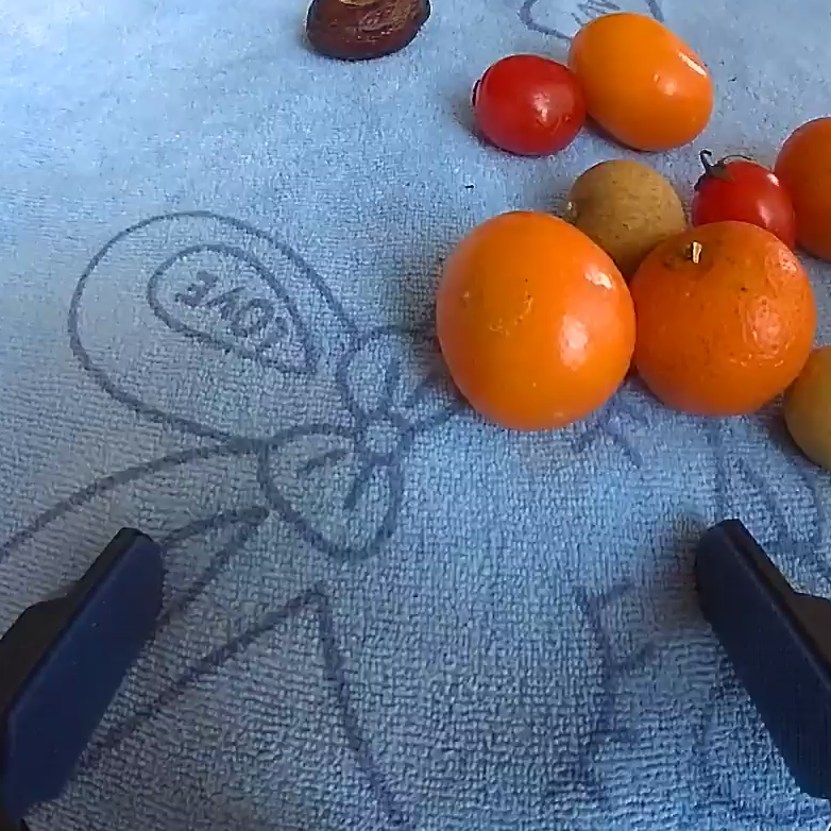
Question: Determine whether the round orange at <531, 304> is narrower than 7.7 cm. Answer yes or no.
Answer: Yes

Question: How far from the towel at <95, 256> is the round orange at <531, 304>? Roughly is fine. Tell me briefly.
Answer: ~11 cm

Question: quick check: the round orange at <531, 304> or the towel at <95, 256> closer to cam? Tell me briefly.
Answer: The round orange.

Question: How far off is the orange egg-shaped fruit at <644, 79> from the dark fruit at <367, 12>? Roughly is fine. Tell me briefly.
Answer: Estimated: 9 cm.

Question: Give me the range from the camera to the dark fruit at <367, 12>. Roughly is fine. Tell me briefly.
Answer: Around 19 cm.

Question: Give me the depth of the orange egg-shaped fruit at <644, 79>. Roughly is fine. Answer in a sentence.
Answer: The depth is 16 cm.

